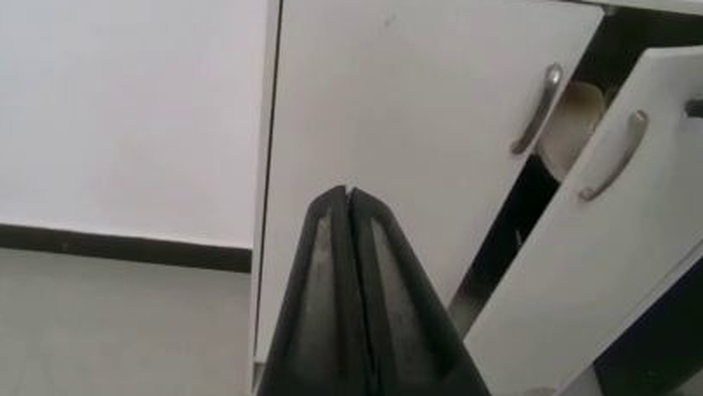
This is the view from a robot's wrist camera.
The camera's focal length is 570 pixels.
Question: Can you tell me whether the spot at column 528, row 363 or the cabinet near column 408, row 118 is closer to the camera?
Answer: the cabinet near column 408, row 118

Question: How do the spot at column 144, row 240 and the spot at column 82, row 157 compare, which is closer to the camera?
Answer: the spot at column 82, row 157

Question: What's the spatial distance between the spot at column 75, row 131 and the cabinet near column 408, row 118? A rough figure will do. Don't use digits.
Answer: fifty-one centimetres

Question: So how far away from us is the spot at column 40, row 61 in this picture? A rough figure will do. Don't use digits.
Answer: sixty-six centimetres

Question: How far back from the lens is the spot at column 129, row 171? A rough figure will do. Don't use digits.
Answer: seventy-nine centimetres

